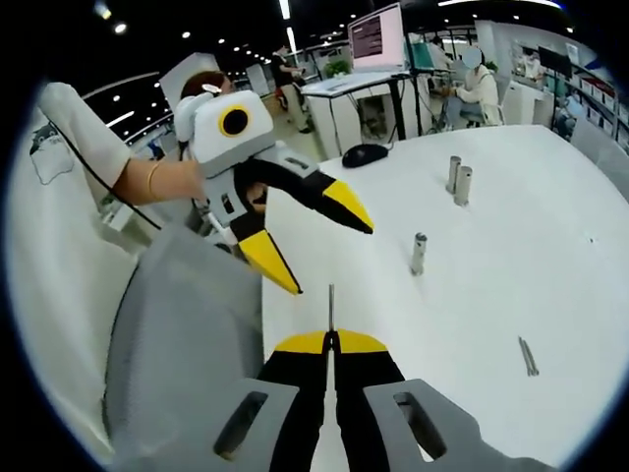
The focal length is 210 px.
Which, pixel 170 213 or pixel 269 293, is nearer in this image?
pixel 269 293

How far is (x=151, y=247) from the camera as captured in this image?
18.6cm

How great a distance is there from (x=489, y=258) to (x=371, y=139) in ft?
7.641

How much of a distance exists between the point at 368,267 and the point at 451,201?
18.7 centimetres

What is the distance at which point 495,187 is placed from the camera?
0.936 feet

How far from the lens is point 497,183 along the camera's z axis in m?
0.289

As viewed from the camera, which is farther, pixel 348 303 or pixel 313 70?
pixel 313 70

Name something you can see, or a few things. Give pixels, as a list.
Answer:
- cotter pin (331, 306)
- monitor (375, 33)

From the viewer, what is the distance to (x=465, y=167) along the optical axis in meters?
0.246

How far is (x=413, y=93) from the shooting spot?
1.476 m

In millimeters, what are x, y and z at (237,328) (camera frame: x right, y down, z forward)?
(-117, 120, 241)

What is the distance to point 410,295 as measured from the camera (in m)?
0.220

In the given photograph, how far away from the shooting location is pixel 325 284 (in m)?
0.264

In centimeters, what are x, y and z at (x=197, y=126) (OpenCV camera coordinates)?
(-10.2, -8.9, 12.4)

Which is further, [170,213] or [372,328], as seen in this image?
[170,213]

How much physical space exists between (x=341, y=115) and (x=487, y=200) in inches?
60.94

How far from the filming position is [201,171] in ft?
0.493

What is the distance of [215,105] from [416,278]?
0.272 metres
